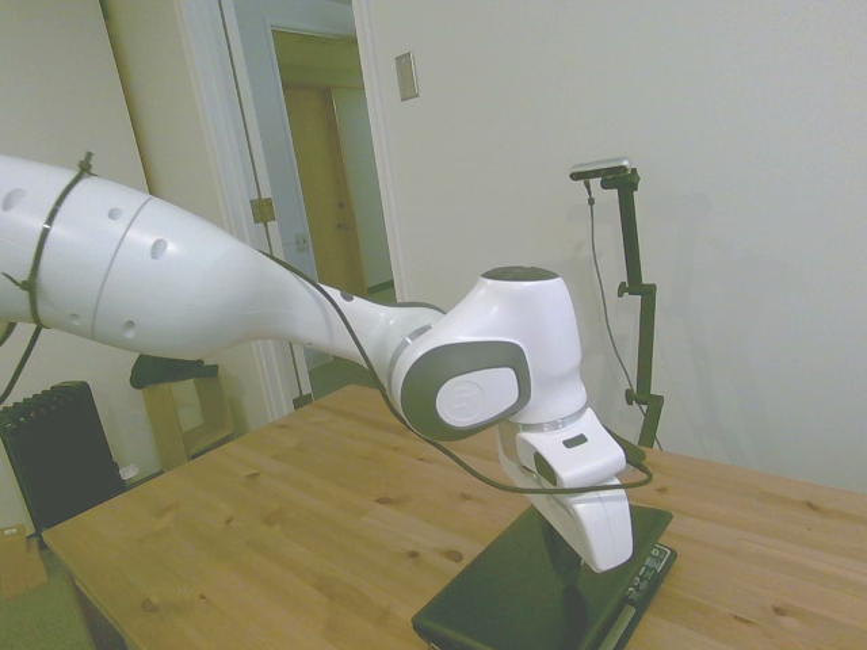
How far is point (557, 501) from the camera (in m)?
0.493
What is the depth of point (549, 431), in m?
0.469
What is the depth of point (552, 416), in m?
0.466
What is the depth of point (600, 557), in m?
0.441
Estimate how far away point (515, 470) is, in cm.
58.3
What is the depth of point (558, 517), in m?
0.501
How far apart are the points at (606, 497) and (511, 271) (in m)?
0.206
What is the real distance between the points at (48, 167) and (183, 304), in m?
0.123
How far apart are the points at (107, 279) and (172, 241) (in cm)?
4.5
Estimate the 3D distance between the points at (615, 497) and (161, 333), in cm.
37.0
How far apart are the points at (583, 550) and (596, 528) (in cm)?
4.4
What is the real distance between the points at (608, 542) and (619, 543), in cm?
1.1
